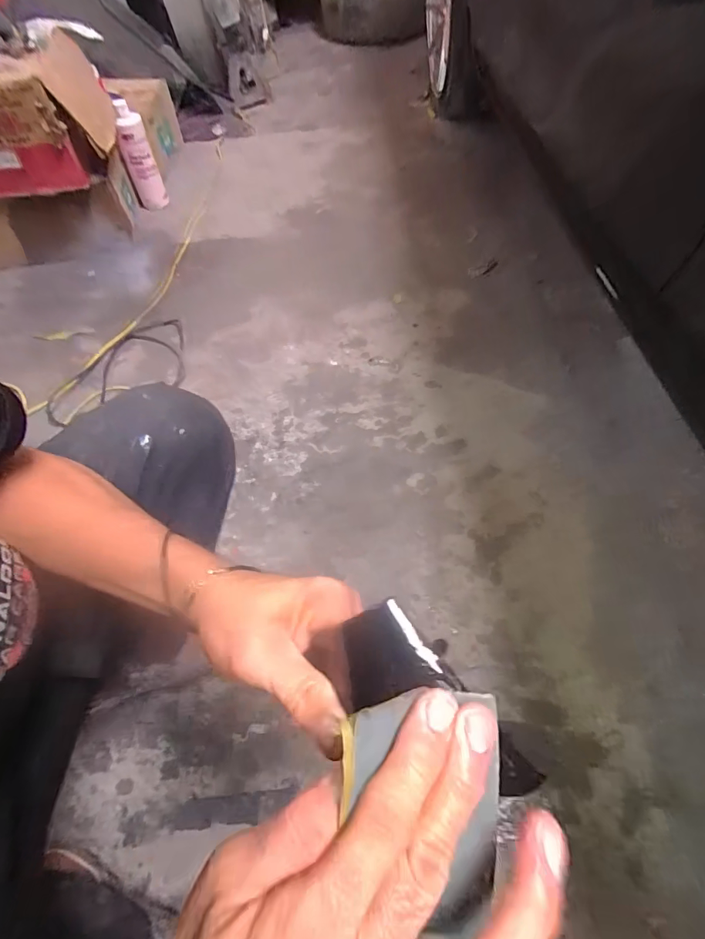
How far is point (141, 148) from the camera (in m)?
1.220
